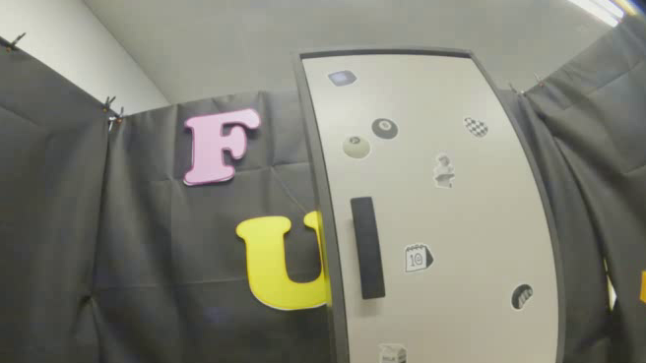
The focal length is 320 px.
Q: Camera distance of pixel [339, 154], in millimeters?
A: Approximately 499 mm.
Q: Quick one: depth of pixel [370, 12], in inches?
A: It's 80.8 in away.
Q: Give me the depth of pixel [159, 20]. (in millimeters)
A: It's about 1825 mm away.
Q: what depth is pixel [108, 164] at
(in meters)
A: It's about 1.058 m away.
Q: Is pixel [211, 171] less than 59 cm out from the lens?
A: No.
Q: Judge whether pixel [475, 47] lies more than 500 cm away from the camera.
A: No.
